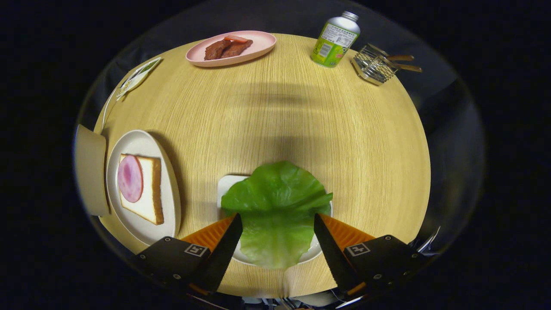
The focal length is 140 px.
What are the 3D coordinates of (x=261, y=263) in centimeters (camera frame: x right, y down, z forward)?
(-2.3, 14.8, 13.0)

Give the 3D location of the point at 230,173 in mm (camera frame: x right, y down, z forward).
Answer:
(-62, 18, 170)

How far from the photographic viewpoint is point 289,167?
6.40 inches

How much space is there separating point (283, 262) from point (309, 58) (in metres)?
0.429

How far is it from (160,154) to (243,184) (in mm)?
120

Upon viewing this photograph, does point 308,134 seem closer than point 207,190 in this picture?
No

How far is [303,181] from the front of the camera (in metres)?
0.159

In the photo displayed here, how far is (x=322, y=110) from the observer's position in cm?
20.3

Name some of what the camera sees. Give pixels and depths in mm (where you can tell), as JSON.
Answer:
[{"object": "wire toaster rack", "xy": [375, 64]}, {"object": "bottle", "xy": [335, 39]}, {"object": "white plate", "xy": [142, 144]}, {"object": "leafy greens", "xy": [275, 207], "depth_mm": 149}, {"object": "bread", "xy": [150, 191]}, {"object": "desk", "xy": [275, 116], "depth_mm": 192}]

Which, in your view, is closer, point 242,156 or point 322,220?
point 322,220

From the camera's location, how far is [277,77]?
20.8 centimetres

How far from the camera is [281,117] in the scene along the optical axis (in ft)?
0.632

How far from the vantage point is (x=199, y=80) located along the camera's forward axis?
0.629 feet

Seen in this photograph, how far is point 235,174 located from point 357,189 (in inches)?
6.85

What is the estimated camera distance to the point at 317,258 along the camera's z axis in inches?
5.91

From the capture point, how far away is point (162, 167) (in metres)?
0.148

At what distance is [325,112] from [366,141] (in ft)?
0.288

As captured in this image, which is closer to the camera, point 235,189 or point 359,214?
point 235,189
